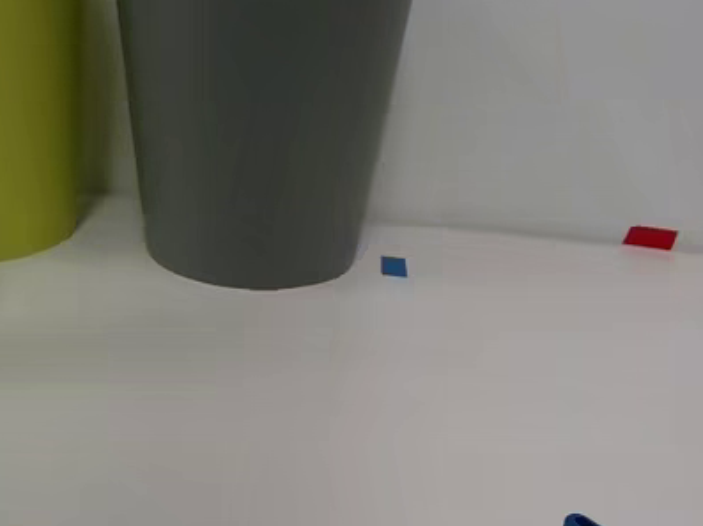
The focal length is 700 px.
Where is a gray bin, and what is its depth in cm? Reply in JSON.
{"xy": [261, 66], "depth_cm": 38.8}
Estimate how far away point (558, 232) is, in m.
0.620
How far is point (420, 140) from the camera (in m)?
0.583
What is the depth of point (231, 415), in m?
0.335
